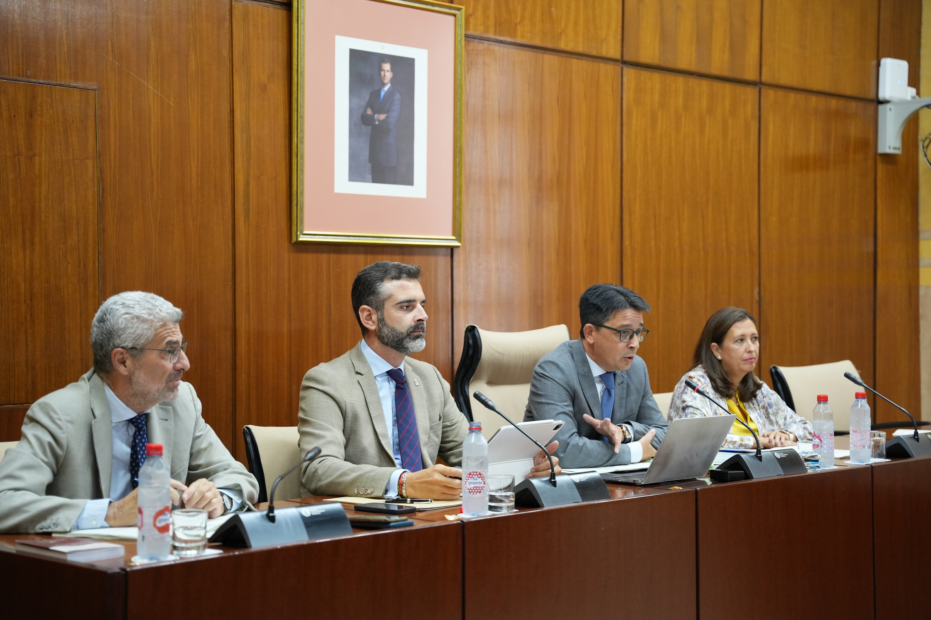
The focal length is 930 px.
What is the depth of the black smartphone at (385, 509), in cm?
223.8
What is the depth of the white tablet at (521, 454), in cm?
249.8
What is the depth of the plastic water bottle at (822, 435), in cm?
309.0
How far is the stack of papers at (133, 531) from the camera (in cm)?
203.5
